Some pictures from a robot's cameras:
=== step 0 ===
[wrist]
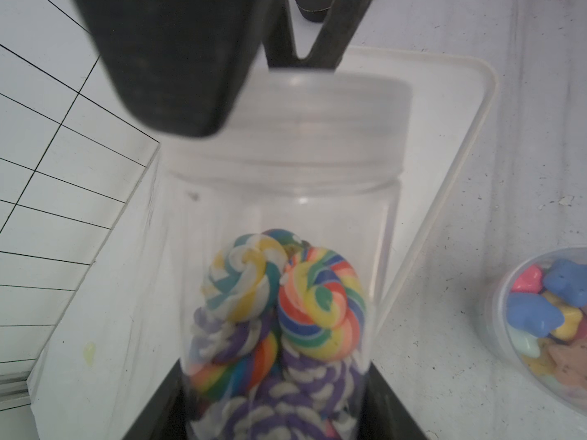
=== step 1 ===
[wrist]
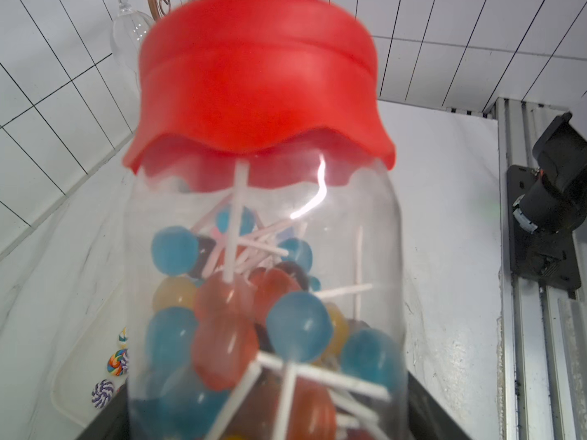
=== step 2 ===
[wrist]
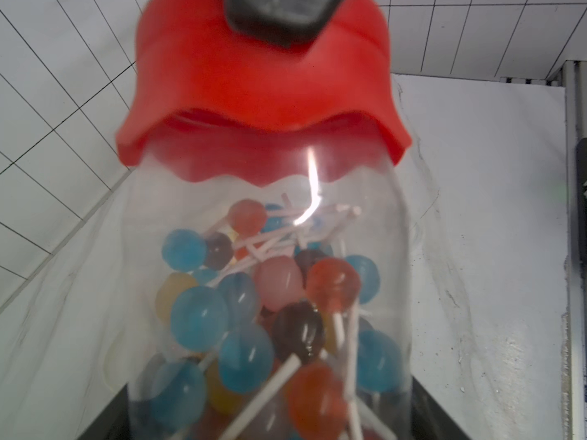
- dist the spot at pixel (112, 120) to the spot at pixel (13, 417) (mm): 455
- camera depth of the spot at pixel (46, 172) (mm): 437
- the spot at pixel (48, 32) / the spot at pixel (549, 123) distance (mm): 785
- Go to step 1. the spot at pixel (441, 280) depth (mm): 393
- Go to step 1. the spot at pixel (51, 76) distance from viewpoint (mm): 430
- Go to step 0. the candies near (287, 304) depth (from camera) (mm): 69
